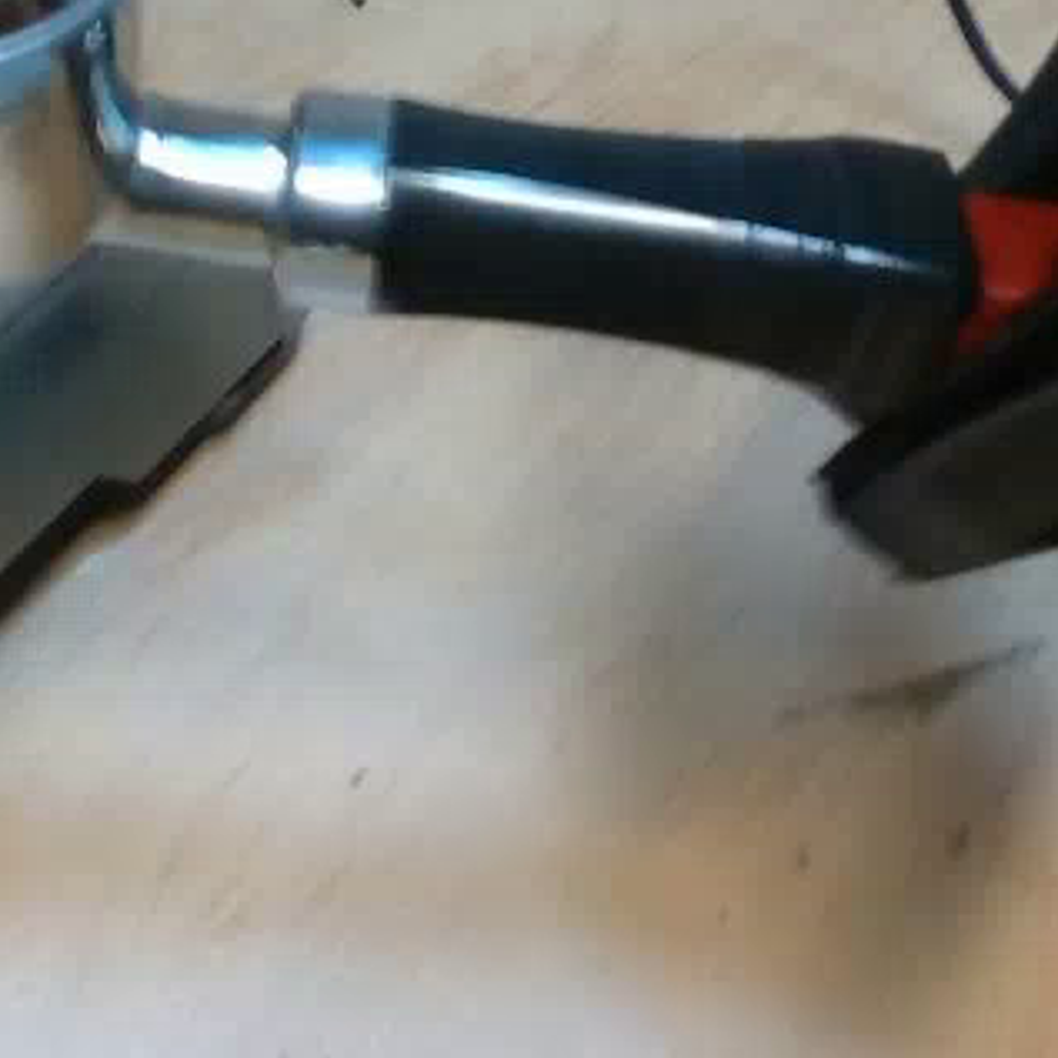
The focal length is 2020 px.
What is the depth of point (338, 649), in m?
0.411
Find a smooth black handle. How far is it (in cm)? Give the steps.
Pixel: (812, 261)
Edges: (384, 225), (971, 290)
Apparent size = sqrt((971 - 384)**2 + (290 - 225)**2) = 591 px
Actual size ~ 6.8 cm
Distance from the camera = focal length * actual size / apparent size = 2020 * 6.8 / 591 = 23.2 cm
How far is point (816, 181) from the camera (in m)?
0.239
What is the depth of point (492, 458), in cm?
45.1
